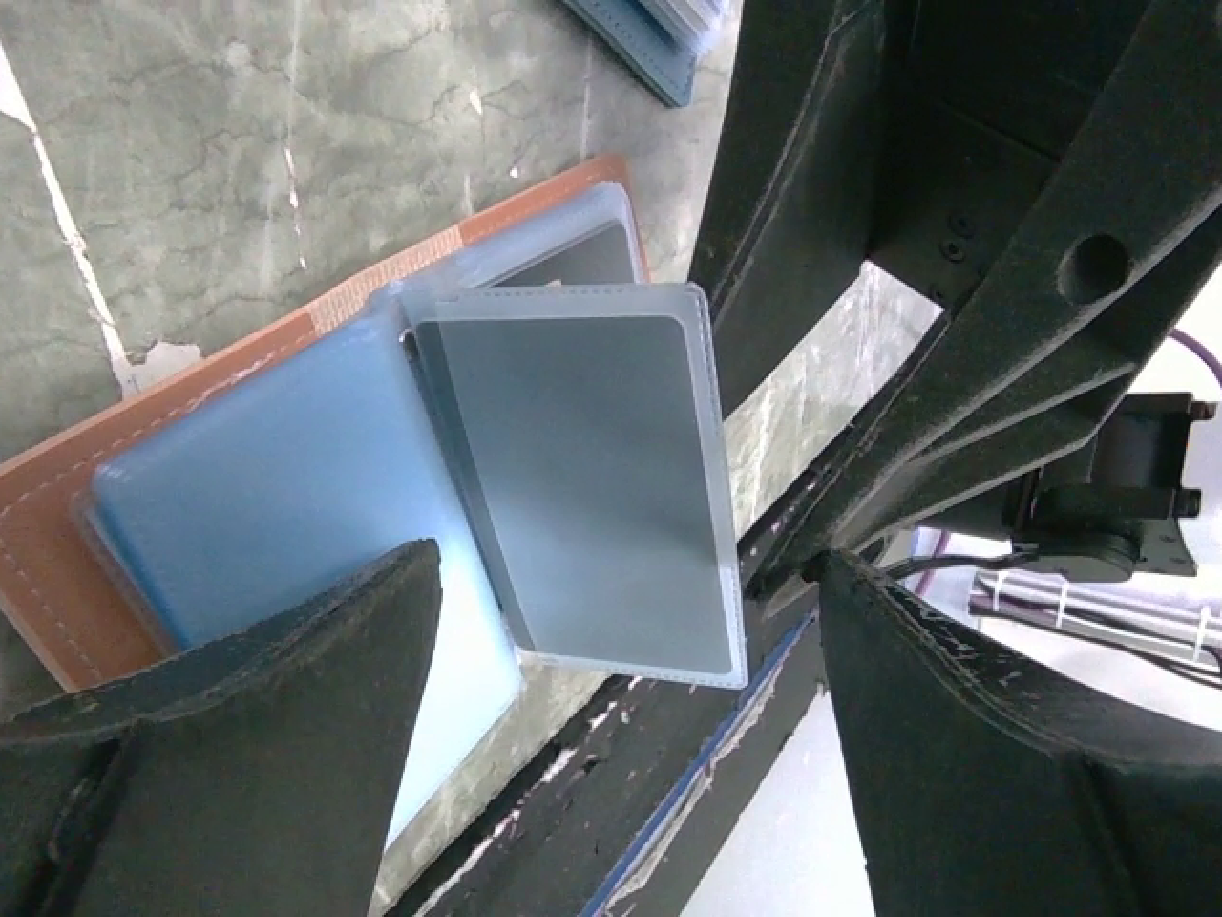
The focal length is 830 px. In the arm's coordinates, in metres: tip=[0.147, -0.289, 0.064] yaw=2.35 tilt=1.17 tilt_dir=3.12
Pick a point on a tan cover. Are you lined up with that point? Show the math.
Tan cover: pixel (12, 533)
Spot straight below the gripper: (473, 530)
Offset right in the picture ≈ -0.076 m
Offset up in the picture ≈ 0.016 m
Picture right, in the arm's axes = (cos(yaw), sin(yaw)) = (cos(2.35), sin(2.35)) = (-0.703, 0.711)
Picture up, in the arm's axes = (-sin(yaw), cos(yaw)) = (-0.711, -0.703)
Move = offset right * picture right + offset up * picture up = -0.076 * (-0.703, 0.711) + 0.016 * (-0.711, -0.703) = (0.042, -0.065) m
Goal = tip + move = (0.147, -0.289) + (0.042, -0.065) = (0.189, -0.354) m
Length of the move = sqrt(0.042^2 + (-0.065)^2) = 0.077 m
Lined up (within 0.02 m)? 0.077 >= 0.02, so no
